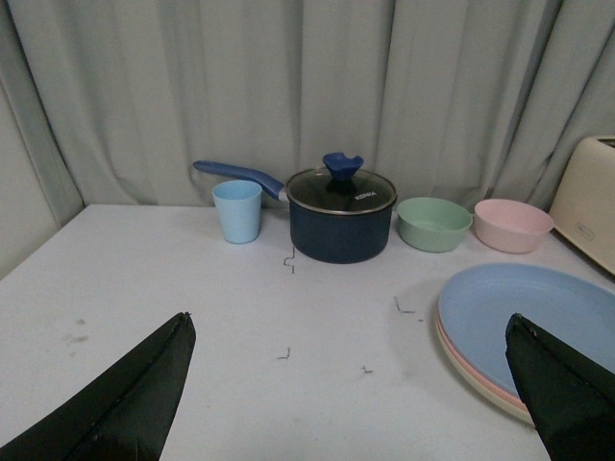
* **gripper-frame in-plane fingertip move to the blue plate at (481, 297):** 8.4 in to the right and 9.4 in down.
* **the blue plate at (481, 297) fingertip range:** 17.3 in.
